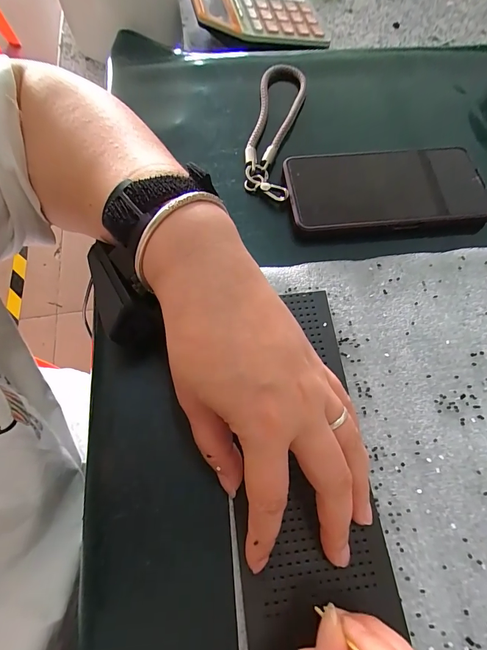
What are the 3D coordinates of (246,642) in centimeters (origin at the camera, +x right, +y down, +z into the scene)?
(0.1, 16.1, 17.4)

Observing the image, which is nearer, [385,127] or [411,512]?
[411,512]

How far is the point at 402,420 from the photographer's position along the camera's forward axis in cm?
22.2

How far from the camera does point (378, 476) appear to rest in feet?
0.683

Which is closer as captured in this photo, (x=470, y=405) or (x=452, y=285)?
(x=470, y=405)

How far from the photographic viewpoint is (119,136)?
20.8 cm

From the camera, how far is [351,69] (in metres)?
0.369

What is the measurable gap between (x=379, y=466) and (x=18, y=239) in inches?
11.48

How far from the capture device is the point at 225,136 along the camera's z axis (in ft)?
1.053

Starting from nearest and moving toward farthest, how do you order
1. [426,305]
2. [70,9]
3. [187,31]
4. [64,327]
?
1. [426,305]
2. [70,9]
3. [187,31]
4. [64,327]

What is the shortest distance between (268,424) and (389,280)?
6.45 inches

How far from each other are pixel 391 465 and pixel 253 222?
7.95 inches

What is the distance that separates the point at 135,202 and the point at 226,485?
16.1 cm

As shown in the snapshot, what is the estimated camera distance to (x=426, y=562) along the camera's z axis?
191 millimetres

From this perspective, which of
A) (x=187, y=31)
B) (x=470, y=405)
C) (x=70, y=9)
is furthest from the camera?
(x=187, y=31)

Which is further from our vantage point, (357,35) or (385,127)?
(357,35)

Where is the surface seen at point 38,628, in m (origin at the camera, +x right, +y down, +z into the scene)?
(-0.114, 0.170, 0.193)

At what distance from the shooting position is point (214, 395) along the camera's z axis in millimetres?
160

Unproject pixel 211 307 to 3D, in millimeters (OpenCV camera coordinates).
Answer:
(-15, -8, 161)

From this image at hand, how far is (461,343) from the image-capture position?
0.241m

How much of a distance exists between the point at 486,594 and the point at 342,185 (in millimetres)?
297

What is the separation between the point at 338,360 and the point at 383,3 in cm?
59.6

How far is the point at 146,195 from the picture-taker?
0.577 feet
